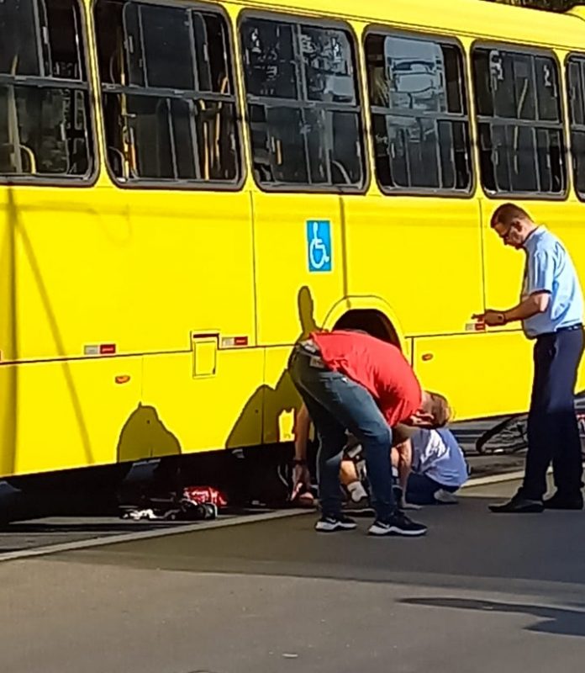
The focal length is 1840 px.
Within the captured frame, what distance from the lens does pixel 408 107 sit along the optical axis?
13133 mm

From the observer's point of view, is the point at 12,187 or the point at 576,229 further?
the point at 576,229

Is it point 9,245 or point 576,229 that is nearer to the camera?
point 9,245

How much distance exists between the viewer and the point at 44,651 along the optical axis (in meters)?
8.18

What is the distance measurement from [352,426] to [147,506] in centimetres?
236

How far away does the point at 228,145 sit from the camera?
11711 millimetres

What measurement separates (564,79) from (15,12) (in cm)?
574

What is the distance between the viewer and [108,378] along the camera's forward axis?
10797 millimetres

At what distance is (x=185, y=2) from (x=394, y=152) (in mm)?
2252

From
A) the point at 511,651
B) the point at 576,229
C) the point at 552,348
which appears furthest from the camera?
the point at 576,229

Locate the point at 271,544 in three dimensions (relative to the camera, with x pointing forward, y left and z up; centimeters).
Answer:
(1095, 13, -124)

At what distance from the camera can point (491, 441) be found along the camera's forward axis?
16.5 meters

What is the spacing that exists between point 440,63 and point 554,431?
310 cm

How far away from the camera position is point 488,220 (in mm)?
13695

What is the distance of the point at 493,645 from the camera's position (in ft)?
26.7

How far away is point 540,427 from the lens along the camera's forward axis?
11.9 m

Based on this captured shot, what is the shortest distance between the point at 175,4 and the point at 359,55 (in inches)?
73.5

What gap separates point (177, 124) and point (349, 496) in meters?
2.82

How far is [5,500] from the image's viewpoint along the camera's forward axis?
43.3 feet

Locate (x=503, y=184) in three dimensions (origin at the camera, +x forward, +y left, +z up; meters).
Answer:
(13.94, -1.59, 1.15)

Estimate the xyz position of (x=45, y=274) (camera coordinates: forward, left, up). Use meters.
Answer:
(10.42, 1.40, 0.35)

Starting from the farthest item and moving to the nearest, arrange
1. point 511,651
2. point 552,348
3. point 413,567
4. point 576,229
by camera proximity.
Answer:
point 576,229 > point 552,348 > point 413,567 > point 511,651
